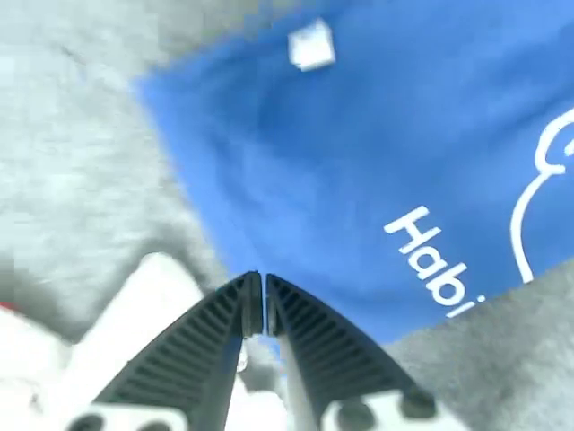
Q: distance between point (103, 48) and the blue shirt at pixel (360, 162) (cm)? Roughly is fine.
About 12 cm.
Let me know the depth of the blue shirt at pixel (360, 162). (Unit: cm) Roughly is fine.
About 18 cm.
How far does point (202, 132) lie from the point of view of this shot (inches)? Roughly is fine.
About 7 in.
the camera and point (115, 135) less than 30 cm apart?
Yep.
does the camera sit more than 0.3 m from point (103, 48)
Nope.
